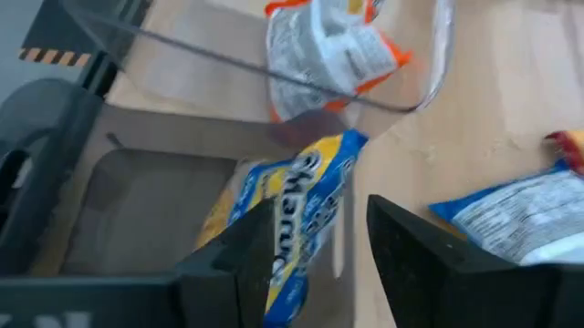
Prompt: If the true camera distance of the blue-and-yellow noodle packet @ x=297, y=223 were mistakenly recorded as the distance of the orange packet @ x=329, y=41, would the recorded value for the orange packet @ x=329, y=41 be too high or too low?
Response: too low

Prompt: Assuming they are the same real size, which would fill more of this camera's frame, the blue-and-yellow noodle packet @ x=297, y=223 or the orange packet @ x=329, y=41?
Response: the blue-and-yellow noodle packet

